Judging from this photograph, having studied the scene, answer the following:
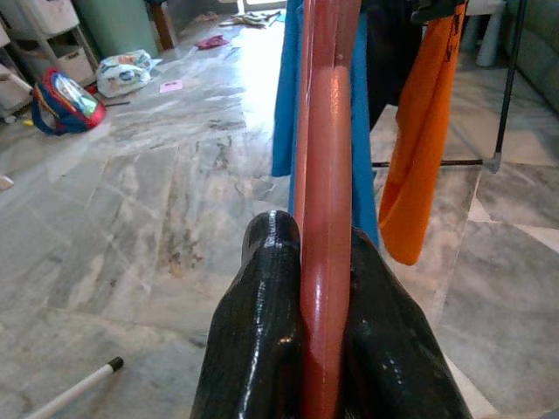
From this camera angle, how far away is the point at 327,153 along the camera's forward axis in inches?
3.02

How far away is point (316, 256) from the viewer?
6.5cm

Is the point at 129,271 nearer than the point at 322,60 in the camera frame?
No

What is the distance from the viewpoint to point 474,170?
1.210 m

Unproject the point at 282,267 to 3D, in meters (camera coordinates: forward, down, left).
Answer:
(0.067, 0.011, 0.000)

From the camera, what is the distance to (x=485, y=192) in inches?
44.55

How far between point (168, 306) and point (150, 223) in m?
0.355

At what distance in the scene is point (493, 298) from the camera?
877mm

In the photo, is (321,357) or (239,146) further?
(239,146)

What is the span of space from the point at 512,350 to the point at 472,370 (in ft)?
0.350

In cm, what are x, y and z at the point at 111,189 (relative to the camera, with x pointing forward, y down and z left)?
(135.7, -7.7, 66.8)

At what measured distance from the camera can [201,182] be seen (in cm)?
133.2

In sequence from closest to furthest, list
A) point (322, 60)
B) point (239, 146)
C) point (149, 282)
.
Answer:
point (322, 60), point (149, 282), point (239, 146)

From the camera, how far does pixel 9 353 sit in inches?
35.83

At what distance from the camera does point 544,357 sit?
0.772 metres

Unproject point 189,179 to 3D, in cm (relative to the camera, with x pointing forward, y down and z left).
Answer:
(135.7, -11.7, 36.6)

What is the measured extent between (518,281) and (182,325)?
0.867 meters

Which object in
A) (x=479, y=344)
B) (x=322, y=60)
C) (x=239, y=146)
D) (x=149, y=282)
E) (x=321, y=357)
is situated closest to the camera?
(x=321, y=357)

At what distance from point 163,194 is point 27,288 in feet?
1.661

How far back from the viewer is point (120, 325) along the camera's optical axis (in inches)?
36.63

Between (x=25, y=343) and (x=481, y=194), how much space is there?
4.552 feet

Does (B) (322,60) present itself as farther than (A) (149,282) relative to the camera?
No

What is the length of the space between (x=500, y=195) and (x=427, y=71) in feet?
2.382
